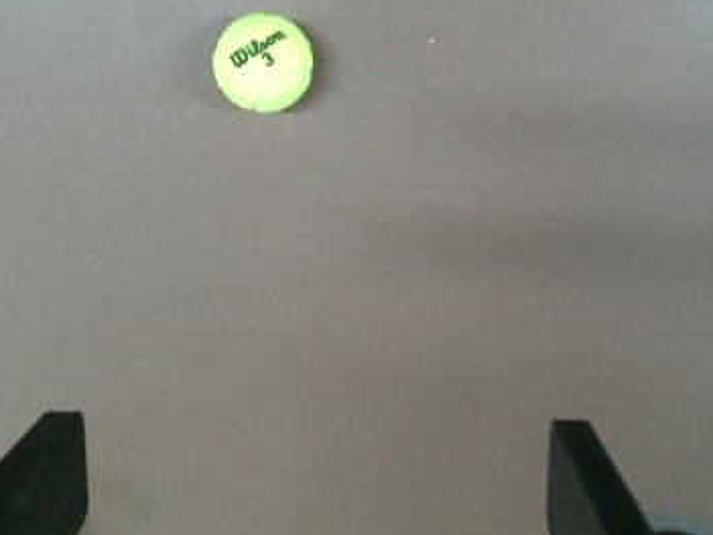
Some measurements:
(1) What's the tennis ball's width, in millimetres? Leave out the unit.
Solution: 71
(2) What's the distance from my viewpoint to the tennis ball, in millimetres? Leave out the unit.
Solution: 528
